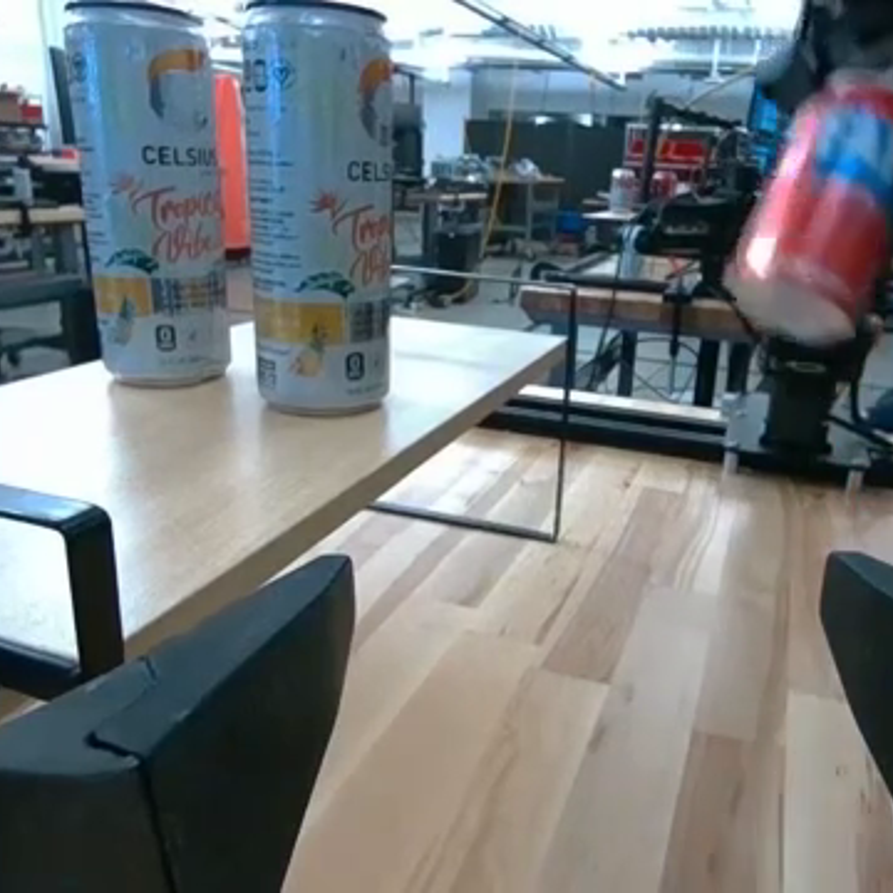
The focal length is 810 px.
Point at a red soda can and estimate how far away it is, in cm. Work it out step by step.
Location: (807, 264)
Edge pixels: (773, 179), (892, 228)
Size in pixels = √((892 − 773)² + (228 − 179)²) = 129 px
Physical size ≈ 6.3 cm
Depth = focal length × physical size / size in pixels = 810 × 6.3 / 129 = 39.6 cm
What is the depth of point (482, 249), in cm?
434.9
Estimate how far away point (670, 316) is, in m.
1.754
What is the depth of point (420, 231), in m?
4.389
